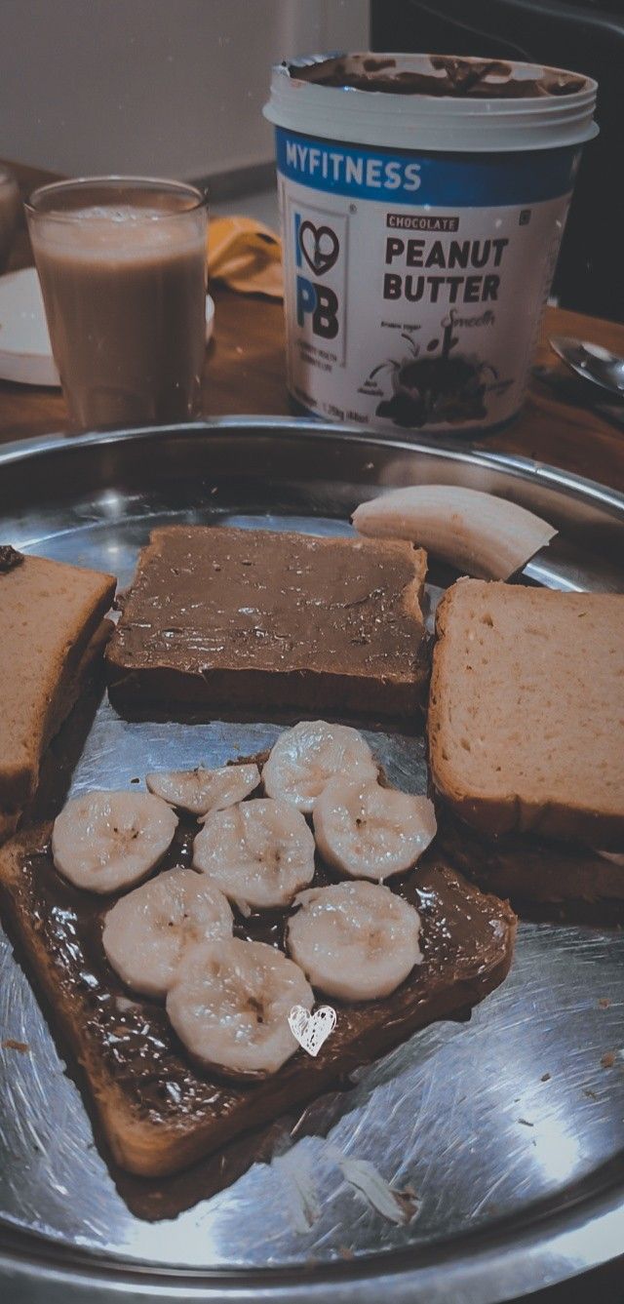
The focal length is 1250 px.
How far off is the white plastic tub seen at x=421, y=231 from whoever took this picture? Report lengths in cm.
Measured from the camera, the white plastic tub seen at x=421, y=231 is 46.3 centimetres away.
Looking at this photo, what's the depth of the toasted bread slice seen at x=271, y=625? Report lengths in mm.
The toasted bread slice seen at x=271, y=625 lies at roughly 430 millimetres from the camera.
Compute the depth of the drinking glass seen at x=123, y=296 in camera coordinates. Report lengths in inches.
The distance between the lens and the drinking glass seen at x=123, y=296 is 19.8 inches.
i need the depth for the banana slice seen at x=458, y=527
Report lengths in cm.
The banana slice seen at x=458, y=527 appears at a camera distance of 46.7 centimetres.
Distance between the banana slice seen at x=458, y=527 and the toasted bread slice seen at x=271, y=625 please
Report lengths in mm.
The toasted bread slice seen at x=271, y=625 lies at a distance from the banana slice seen at x=458, y=527 of about 87 millimetres.
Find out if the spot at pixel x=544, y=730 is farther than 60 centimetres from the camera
No.
